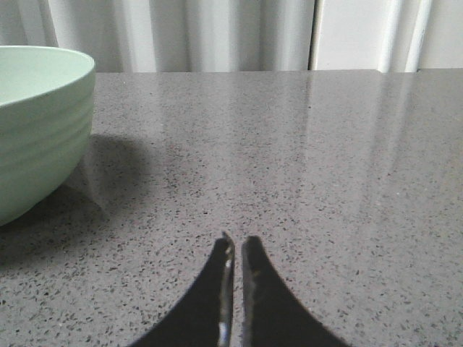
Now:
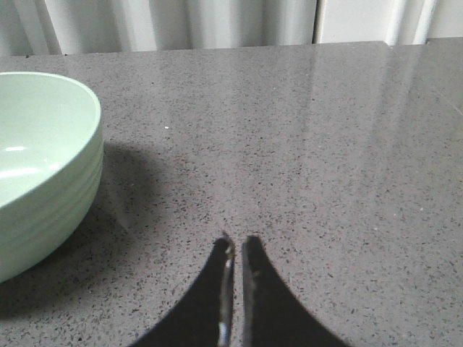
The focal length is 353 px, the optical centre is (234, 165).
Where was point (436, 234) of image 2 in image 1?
[444, 209]
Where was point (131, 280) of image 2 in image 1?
[111, 243]
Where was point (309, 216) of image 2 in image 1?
[308, 193]
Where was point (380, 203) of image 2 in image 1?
[382, 186]
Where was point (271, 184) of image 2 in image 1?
[267, 168]
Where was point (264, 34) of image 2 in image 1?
[261, 61]
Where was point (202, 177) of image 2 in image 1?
[196, 161]
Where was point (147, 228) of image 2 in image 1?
[134, 200]
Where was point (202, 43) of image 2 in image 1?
[201, 67]
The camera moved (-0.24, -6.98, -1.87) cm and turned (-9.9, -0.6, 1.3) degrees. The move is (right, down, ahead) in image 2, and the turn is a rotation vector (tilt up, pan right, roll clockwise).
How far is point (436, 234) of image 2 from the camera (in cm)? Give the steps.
Match in image 1: (444, 209)
Lens distortion: small
Corrected for the turn = (444, 209) rotated by (9.9, 0.6, -1.3) degrees = (448, 143)
Disparity in y = 143 - 234 = -91 px
Pixels from centre = 143 - 165 = -22 px
Depth = (focal length · move down - pixels from centre · move ahead) / disparity = (353 · (-6.98) - (-22) · (-1.87)) / (-91) = (-2463.94 - 41.14) / (-91) = -2505.08 / (-91) = 27.5 cm
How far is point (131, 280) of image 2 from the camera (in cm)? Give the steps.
Match in image 1: (111, 243)
Lens distortion: small
Corrected for the turn = (111, 243) rotated by (9.9, 0.6, -1.3) degrees = (119, 183)
Disparity in y = 183 - 280 = -97 px
Pixels from centre = 183 - 165 = 18 px
Depth = (focal length · move down - pixels from centre · move ahead) / disparity = (353 · (-6.98) - 18 · (-1.87)) / (-97) = (-2463.94 - (-33.66)) / (-97) = -2430.28 / (-97) = 25.1 cm
